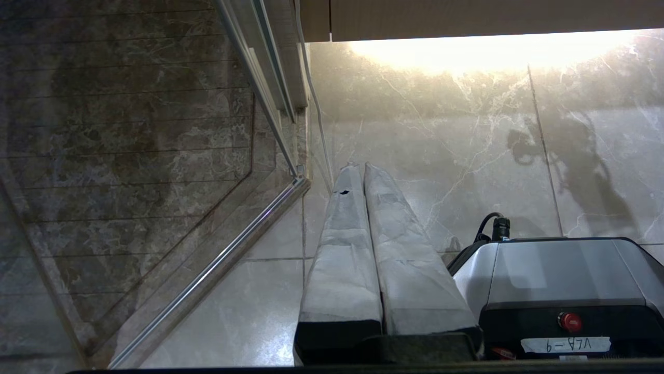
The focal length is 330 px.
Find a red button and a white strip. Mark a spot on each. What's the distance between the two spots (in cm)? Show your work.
Red button: pixel (570, 321), depth: about 44.4 cm
White strip: pixel (566, 345), depth: about 44.8 cm
Offset in the image plane: about 3.5 cm
Depth offset = 44.8 - 44.4 = 0.4 cm
Straight-line distance = sqrt(offset in the image plane^2 + depth offset^2) = sqrt(3.5^2 + 0.4^2) = 3.5 cm
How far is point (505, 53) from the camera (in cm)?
83.8
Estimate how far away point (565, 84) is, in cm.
81.2
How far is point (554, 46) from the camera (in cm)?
83.9
